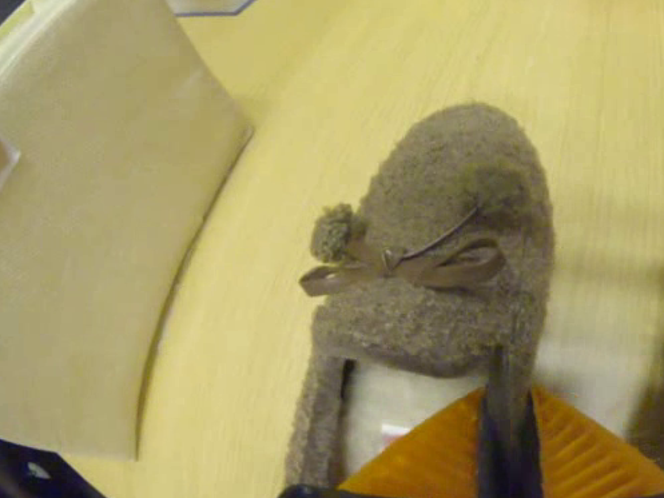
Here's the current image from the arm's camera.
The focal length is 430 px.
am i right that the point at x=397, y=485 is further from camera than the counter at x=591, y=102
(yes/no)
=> No.
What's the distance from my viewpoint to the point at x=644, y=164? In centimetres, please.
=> Close to 17.7cm.
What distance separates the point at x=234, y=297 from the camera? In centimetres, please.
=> Roughly 21.4cm.
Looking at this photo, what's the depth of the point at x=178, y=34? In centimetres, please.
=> Roughly 18.8cm from the viewpoint.
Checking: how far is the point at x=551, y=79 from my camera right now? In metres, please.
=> The depth is 0.219m.
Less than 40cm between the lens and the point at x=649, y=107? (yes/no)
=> Yes.
